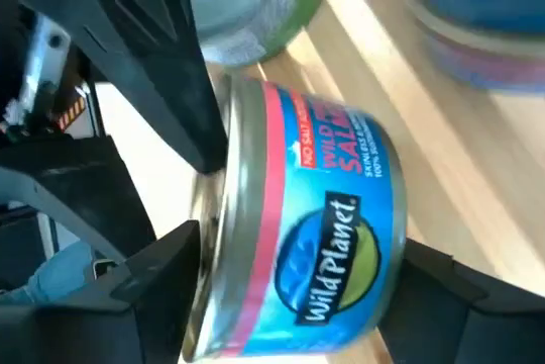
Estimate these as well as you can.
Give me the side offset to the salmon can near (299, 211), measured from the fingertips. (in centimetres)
0.2 cm right
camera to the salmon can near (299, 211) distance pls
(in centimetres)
7.1 cm
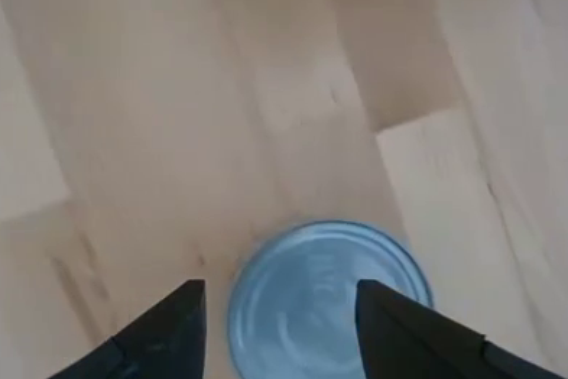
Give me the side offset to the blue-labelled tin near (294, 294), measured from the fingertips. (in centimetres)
1.2 cm right
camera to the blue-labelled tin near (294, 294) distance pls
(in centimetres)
20.7 cm
